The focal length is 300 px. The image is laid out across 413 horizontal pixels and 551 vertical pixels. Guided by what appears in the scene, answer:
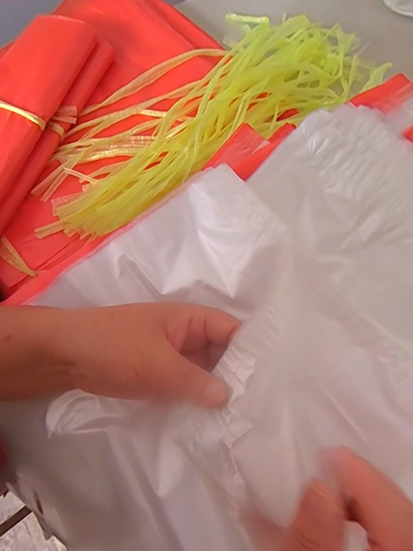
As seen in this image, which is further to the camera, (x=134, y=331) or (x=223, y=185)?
(x=223, y=185)

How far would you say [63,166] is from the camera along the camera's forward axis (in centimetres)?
40.1

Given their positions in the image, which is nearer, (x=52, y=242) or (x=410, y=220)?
(x=410, y=220)

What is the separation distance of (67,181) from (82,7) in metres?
0.323

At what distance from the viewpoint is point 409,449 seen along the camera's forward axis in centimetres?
19.6

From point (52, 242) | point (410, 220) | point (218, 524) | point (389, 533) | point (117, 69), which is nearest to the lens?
point (389, 533)

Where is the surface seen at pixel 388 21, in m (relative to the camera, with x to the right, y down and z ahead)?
(0.321, -0.447, 0.533)

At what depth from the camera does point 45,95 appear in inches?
15.69

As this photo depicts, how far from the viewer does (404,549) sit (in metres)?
0.123

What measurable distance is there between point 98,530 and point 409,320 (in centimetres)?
29.2

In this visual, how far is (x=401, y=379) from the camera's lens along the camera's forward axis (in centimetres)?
21.1

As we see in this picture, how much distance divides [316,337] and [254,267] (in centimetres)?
7.1

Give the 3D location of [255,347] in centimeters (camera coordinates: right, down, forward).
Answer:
(3.1, 4.6, 19.4)

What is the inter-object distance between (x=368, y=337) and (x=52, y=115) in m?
0.462

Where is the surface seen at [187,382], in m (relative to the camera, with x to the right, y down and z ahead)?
(-0.012, 0.068, 0.191)

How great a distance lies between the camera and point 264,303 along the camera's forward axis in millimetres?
200

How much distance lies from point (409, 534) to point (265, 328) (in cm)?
11.1

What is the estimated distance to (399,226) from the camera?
0.770ft

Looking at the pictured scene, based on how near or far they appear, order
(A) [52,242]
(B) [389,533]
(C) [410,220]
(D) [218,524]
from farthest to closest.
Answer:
(A) [52,242] → (C) [410,220] → (D) [218,524] → (B) [389,533]

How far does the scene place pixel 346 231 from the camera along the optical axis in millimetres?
248

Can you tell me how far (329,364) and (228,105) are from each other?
0.332 meters

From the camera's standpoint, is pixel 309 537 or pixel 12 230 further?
pixel 12 230

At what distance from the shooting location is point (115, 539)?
0.226 m
